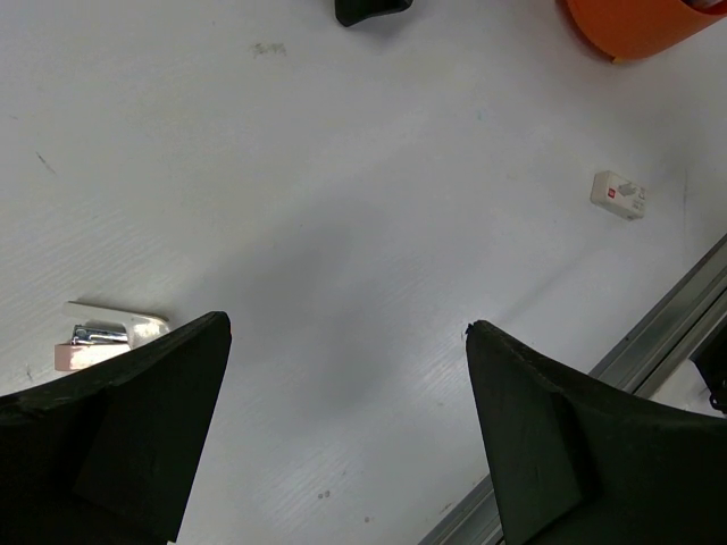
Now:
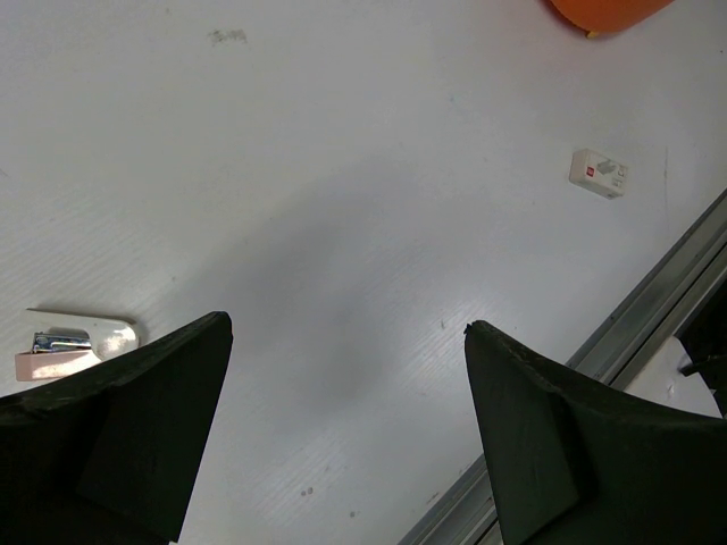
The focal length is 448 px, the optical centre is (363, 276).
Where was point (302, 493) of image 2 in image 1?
[319, 496]
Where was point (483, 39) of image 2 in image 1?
[511, 60]
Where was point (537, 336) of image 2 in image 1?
[554, 353]
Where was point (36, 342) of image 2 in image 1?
[76, 334]
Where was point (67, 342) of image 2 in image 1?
[105, 335]
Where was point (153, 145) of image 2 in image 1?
[194, 150]
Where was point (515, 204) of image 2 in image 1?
[536, 222]
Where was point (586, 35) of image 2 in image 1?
[611, 61]
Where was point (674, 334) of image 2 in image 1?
[689, 357]
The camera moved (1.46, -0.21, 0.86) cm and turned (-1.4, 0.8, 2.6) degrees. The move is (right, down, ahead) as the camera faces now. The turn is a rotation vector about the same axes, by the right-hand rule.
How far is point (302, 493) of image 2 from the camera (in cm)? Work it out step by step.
Same point in image 1: (319, 496)
Lens distortion: small
Corrected for the turn = (319, 496) rotated by (1.4, -0.8, -2.6) degrees = (323, 485)
Disparity in x = 323 − 302 = 21 px
Pixels from centre = 323 − 363 = -40 px
Depth = (focal length × move right − pixels from centre × move ahead) ÷ disparity = (448 × 1.46 − (-40) × 0.86) ÷ 21 = (654.08 − (-34.4)) ÷ 21 = 688.48 ÷ 21 = 32.8 cm
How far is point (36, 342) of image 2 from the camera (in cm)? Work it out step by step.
Same point in image 1: (76, 334)
Lens distortion: small
Corrected for the turn = (76, 334) rotated by (1.4, -0.8, -2.6) degrees = (71, 337)
Disparity in x = 71 − 36 = 35 px
Pixels from centre = 71 − 363 = -292 px
Depth = (focal length × move right − pixels from centre × move ahead) ÷ disparity = (448 × 1.46 − (-292) × 0.86) ÷ 35 = (654.08 − (-251.12)) ÷ 35 = 905.2 ÷ 35 = 25.9 cm
